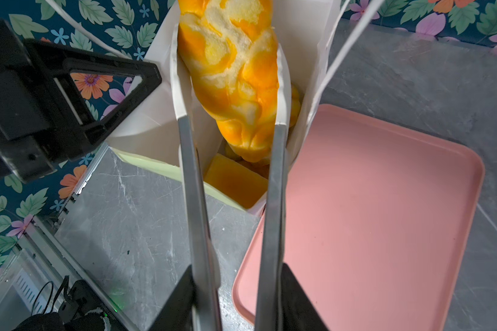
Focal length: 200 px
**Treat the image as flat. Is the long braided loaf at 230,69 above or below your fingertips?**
Above

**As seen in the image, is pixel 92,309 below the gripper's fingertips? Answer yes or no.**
Yes

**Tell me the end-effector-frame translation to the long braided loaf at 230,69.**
Left: 0.2 centimetres, then up: 7.6 centimetres, then forward: 8.0 centimetres

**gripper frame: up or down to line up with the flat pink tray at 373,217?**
Down

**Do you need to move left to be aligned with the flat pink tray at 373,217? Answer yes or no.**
No

